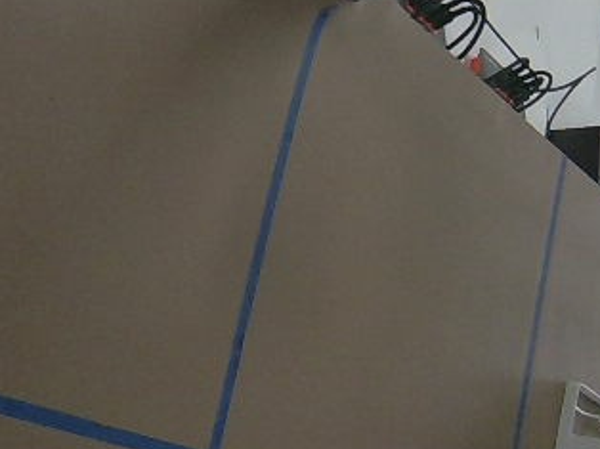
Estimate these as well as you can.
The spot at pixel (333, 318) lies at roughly 66 centimetres from the camera.
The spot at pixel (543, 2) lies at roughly 111 centimetres from the camera.
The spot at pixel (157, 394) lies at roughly 55 centimetres from the camera.
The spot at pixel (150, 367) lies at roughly 54 centimetres from the camera.
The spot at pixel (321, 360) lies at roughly 65 centimetres from the camera.
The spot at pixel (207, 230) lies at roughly 58 centimetres from the camera.
